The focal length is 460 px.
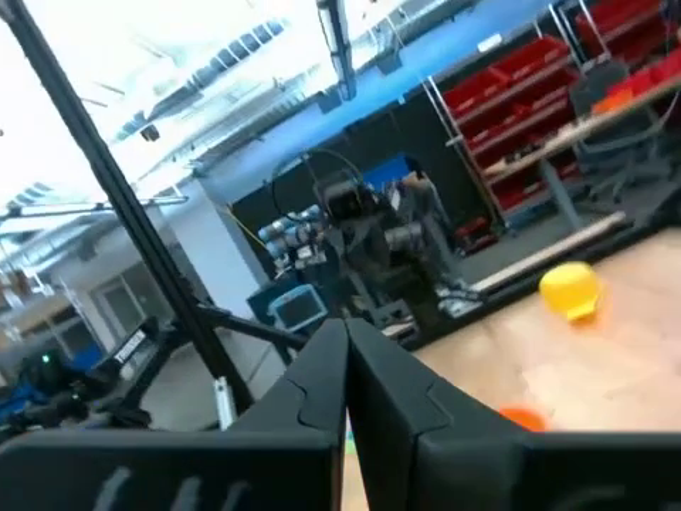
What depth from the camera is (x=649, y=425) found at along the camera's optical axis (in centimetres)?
37.7

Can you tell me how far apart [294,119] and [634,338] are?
4.69m

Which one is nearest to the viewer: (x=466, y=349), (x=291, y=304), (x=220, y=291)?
(x=466, y=349)

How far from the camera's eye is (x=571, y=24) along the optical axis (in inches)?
162.49

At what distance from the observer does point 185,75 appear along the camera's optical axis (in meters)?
3.90

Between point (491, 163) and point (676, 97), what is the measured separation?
4.275 feet

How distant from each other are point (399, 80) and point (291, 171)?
1401 millimetres

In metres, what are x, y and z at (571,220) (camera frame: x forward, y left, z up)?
(3.325, -1.582, 0.239)

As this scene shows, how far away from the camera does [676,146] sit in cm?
367.5

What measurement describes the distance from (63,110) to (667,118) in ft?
12.15

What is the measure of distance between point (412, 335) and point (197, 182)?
4822mm

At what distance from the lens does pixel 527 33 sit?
13.807 ft

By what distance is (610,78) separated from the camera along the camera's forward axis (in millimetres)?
3379

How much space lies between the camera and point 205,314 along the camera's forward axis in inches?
30.32

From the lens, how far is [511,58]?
4116mm

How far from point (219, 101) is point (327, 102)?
1105mm

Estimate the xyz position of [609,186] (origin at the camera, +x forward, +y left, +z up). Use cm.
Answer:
(385.2, -212.6, 54.6)

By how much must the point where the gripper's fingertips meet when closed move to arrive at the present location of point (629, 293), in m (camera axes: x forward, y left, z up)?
(0.476, -0.347, -0.026)

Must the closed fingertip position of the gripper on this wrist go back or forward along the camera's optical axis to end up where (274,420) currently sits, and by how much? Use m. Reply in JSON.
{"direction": "back", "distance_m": 0.050}

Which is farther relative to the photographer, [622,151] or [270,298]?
[622,151]

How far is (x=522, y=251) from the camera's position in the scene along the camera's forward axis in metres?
3.66

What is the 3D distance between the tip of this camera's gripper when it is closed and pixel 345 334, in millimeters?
15

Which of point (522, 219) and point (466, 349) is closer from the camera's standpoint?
point (466, 349)

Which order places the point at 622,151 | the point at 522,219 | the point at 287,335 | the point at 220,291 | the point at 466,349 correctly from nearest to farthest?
the point at 466,349 → the point at 287,335 → the point at 622,151 → the point at 522,219 → the point at 220,291

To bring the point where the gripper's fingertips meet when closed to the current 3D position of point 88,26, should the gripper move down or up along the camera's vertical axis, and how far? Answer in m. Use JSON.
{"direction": "up", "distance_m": 1.553}

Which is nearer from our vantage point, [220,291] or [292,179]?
[292,179]

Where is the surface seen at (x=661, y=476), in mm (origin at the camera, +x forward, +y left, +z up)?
(37, -25, -17)
